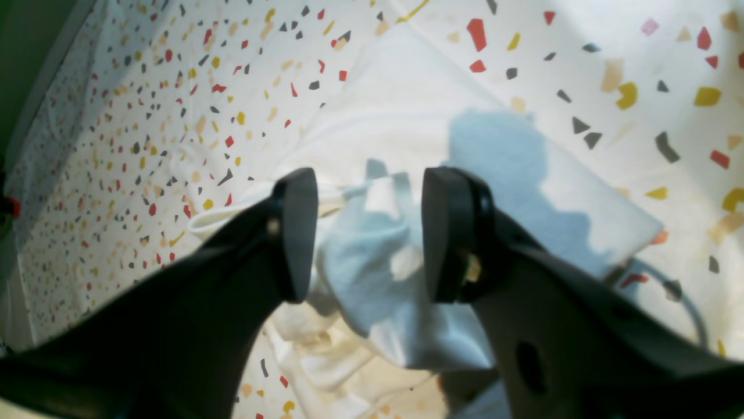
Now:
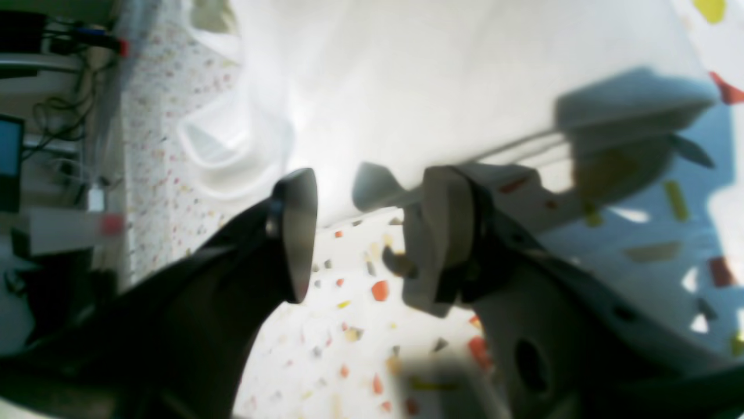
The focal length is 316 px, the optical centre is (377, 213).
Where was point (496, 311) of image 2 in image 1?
on the gripper
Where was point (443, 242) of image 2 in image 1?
on the gripper
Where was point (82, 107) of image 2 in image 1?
out of view
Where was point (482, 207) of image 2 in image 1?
on the gripper
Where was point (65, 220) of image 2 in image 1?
out of view
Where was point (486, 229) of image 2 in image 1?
on the gripper
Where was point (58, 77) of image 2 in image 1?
out of view
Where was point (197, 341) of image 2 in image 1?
on the gripper
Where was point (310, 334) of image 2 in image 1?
out of view
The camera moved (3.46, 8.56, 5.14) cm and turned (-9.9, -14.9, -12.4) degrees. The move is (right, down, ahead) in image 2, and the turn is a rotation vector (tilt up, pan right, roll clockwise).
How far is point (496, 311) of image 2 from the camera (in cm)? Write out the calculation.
In image 1: it moves with the camera, so can't triangulate
Depth by eye ≈ 8.3 cm
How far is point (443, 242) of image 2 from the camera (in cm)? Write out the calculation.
In image 1: it moves with the camera, so can't triangulate
Depth by eye ≈ 8.8 cm
